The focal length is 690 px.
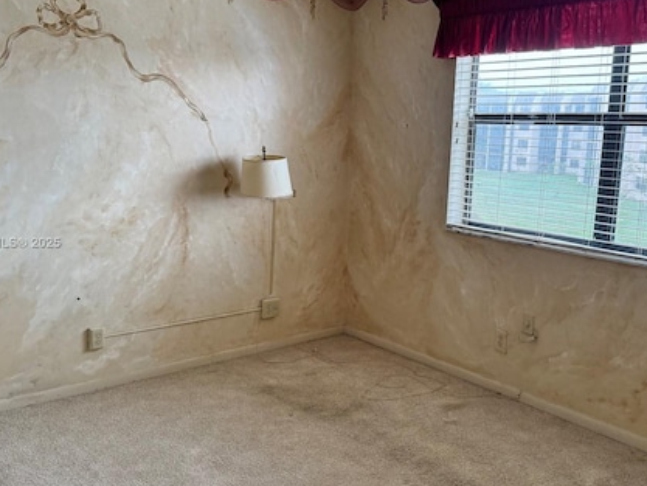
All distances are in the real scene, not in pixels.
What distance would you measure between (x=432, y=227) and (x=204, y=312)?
54.4 inches

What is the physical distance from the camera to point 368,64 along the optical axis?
4.18 m

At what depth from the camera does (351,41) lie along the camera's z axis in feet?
14.0

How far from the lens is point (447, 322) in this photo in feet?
12.7

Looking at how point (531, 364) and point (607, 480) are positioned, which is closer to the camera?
point (607, 480)

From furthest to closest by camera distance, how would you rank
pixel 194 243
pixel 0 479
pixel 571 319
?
pixel 194 243, pixel 571 319, pixel 0 479

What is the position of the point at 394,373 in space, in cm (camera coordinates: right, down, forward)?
(40, 73, 387)

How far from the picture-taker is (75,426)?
3191 millimetres

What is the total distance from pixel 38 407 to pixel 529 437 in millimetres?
2321

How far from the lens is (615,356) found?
3084 millimetres

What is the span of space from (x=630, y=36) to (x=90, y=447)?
2.84m

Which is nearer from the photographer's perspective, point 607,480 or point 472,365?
point 607,480

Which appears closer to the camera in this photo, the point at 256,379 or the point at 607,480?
the point at 607,480

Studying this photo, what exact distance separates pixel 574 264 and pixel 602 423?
74 centimetres

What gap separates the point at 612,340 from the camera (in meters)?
3.09

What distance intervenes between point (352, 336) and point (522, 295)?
4.54 feet

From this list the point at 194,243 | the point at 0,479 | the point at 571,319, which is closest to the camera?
the point at 0,479

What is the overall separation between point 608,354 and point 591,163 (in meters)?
0.88

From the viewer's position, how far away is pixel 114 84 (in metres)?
3.44

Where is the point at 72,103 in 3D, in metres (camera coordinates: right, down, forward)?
(-1.19, -0.66, 3.34)

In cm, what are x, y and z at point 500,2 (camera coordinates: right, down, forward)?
(85, -115, 327)

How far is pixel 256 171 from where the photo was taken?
368 cm

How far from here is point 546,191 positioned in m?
3.32
